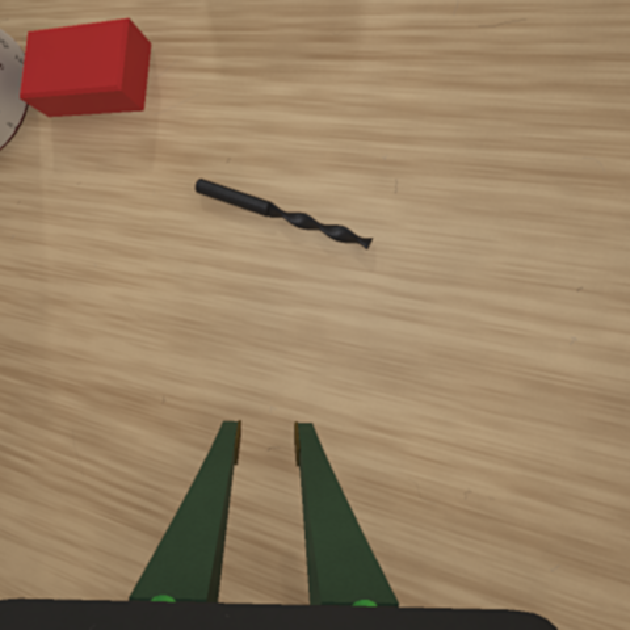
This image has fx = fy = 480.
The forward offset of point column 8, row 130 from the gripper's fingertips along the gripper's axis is 4.2 inches.
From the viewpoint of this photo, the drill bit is 7.8 inches away.
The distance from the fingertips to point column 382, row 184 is 4.2 inches.
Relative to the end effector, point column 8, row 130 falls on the left.
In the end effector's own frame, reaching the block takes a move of 3.2 inches to the left, 5.2 inches up and 3.3 inches forward.
